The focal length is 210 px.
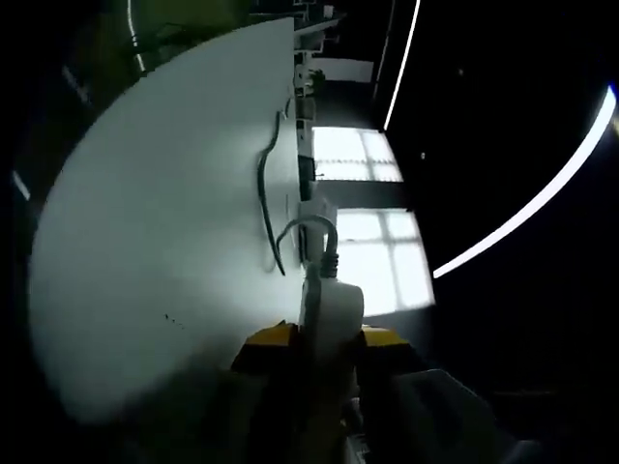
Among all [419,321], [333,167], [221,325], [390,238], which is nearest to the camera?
[221,325]

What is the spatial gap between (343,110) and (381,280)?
433.4 centimetres

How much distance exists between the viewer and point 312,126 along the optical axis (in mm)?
4251

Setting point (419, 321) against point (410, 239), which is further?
point (410, 239)

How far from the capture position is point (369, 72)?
412.9 cm

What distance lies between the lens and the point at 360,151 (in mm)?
3981

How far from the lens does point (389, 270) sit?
2846mm

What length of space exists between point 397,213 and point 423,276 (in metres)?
1.162

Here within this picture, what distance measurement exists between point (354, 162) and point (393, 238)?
5.542 ft

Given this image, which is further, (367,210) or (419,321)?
(367,210)

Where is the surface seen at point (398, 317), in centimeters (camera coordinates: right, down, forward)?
(107.7, 121.1, 255.0)

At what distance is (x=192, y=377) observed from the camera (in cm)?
7.3

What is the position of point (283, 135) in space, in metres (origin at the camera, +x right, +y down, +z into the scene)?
(-0.110, -0.273, 0.527)

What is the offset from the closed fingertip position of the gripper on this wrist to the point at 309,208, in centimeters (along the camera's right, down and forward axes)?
(-6.9, -17.5, 95.3)

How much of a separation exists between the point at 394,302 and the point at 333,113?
4502 millimetres

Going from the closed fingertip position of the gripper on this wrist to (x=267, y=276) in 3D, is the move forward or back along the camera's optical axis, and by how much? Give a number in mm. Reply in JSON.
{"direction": "forward", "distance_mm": 200}

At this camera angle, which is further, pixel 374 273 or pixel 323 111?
pixel 323 111

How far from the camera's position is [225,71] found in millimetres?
108

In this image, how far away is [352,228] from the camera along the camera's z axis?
311.3 cm

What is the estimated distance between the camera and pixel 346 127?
4.330 meters

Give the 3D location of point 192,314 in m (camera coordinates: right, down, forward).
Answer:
(-0.072, 0.046, 0.090)

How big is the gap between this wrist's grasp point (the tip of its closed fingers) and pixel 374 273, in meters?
2.848

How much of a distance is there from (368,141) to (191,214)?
4.663 meters

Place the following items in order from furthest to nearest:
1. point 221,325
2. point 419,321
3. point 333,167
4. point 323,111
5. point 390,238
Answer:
point 323,111
point 333,167
point 390,238
point 419,321
point 221,325

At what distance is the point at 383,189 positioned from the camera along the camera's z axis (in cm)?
349.0

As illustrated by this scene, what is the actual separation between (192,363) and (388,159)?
174.33 inches

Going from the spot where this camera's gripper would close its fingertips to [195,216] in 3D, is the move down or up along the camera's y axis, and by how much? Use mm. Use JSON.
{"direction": "up", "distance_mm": 60}
